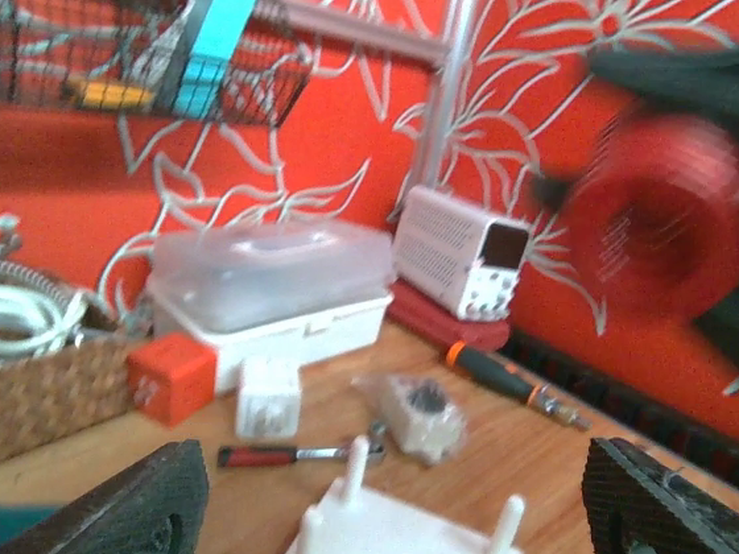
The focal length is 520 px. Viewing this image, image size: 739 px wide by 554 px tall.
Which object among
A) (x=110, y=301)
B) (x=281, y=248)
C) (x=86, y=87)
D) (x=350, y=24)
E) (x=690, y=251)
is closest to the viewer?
(x=690, y=251)

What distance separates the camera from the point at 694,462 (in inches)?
23.74

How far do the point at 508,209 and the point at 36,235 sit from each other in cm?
61.3

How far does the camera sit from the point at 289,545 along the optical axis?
0.38m

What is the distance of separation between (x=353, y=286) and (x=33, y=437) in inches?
13.46

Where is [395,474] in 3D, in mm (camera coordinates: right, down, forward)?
(24, 181, 469)

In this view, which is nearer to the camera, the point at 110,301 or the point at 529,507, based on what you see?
the point at 529,507

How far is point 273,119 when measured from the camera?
20.38 inches

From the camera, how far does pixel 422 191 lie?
0.79 m

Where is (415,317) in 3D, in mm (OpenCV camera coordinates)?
(65, 57, 730)

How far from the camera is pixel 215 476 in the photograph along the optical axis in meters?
0.43

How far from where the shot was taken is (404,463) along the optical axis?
0.48 m

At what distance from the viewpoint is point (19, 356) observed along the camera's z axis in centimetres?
41.6

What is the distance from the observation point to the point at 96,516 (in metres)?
0.07

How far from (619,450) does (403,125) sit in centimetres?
78.6

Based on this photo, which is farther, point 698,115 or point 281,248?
point 281,248

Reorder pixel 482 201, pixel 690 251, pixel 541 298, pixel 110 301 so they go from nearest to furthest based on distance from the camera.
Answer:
pixel 690 251
pixel 110 301
pixel 541 298
pixel 482 201

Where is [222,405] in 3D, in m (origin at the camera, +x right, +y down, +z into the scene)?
(-0.147, 0.129, 0.519)

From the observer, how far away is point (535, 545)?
0.41m

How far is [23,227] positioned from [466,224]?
1.671 feet

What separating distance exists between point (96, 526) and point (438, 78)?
832 millimetres

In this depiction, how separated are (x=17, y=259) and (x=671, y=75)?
2.000ft

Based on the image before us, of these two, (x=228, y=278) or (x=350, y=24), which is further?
(x=350, y=24)
